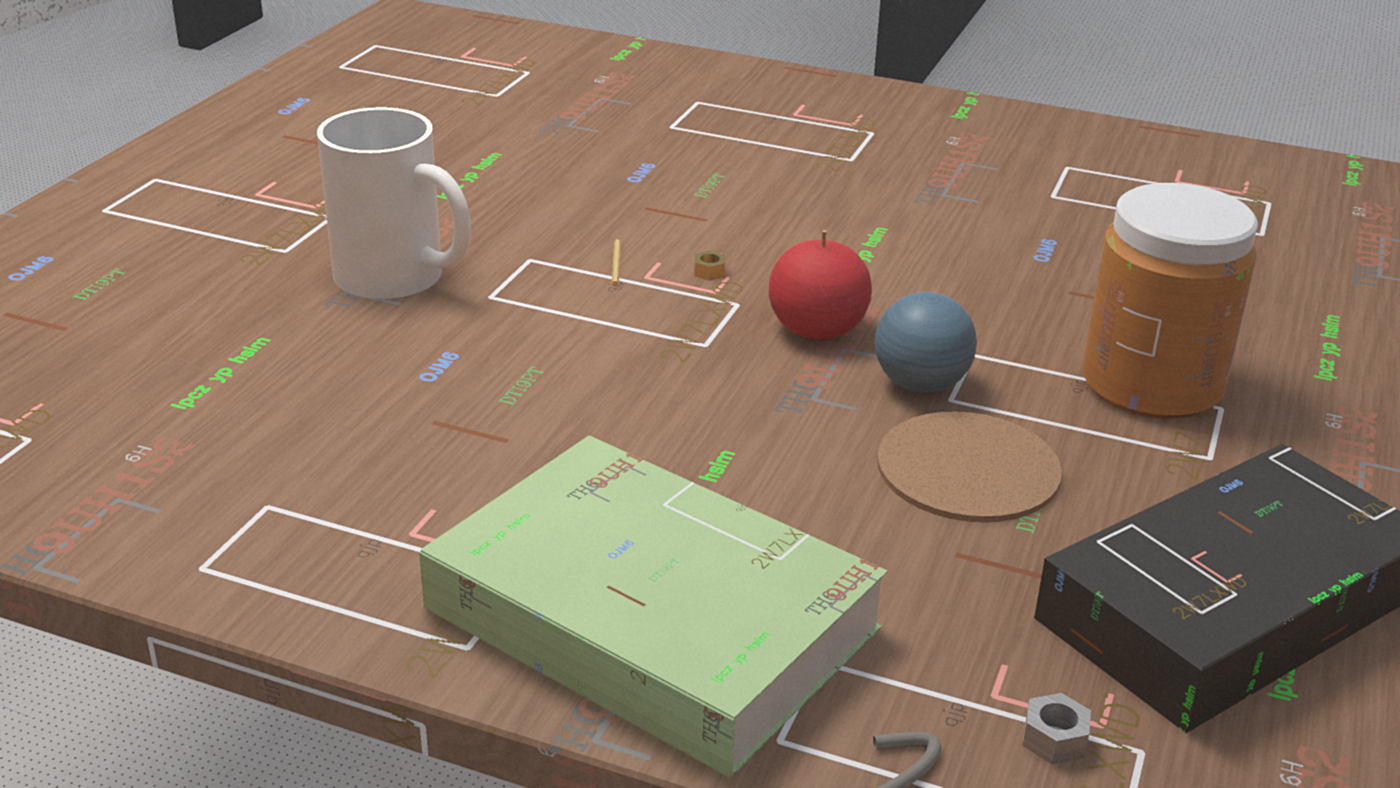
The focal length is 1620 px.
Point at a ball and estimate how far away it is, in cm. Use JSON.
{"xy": [925, 342], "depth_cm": 88.0}
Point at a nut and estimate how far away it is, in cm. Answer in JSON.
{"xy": [1061, 718], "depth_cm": 68.9}
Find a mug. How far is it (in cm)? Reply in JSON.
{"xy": [386, 203], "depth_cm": 96.0}
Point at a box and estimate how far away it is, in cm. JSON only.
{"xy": [1226, 584], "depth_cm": 71.9}
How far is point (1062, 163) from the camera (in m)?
1.189
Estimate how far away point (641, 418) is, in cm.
88.8
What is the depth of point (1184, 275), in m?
0.848
